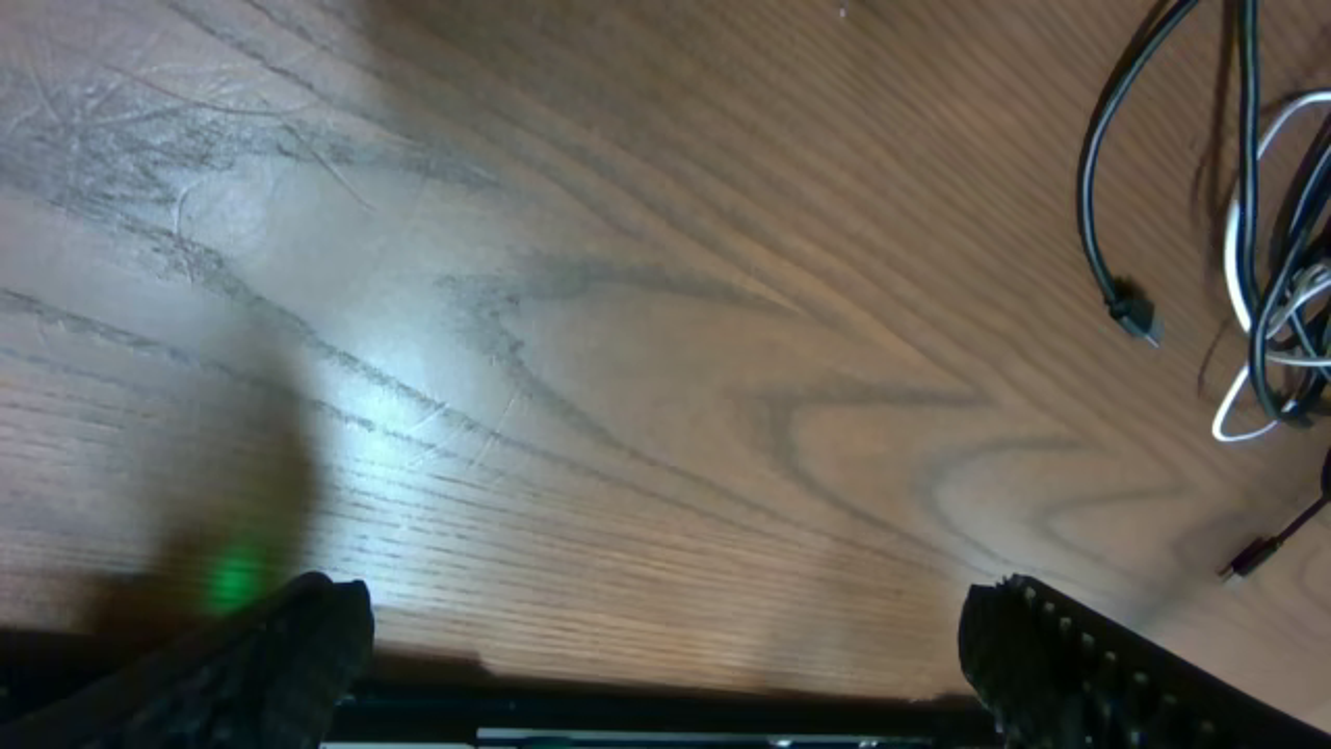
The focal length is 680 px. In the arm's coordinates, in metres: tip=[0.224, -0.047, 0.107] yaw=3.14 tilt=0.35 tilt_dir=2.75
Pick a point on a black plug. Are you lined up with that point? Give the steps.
Black plug: pixel (1130, 304)
Going straight down, the gripper lands at: (533, 272)
Offset right in the picture ≈ 0.234 m
Offset up in the picture ≈ -0.044 m
Picture right, in the arm's axes = (cos(yaw), sin(yaw)) = (cos(3.14), sin(3.14)) = (-1.000, 0.002)
Picture up, in the arm's axes = (-sin(yaw), cos(yaw)) = (-0.002, -1.000)
Move = offset right × picture right + offset up × picture up = 0.234 × (-1.000, 0.002) + (-0.044) × (-0.002, -1.000) = (-0.234, 0.044) m
New position = tip + move = (0.224, -0.047) + (-0.234, 0.044) = (-0.010, -0.003) m
Length of the move = √((-0.234)² + 0.044²) = 0.238 m
Lined up (within 0.02 m)? 0.238 ≥ 0.02, so no
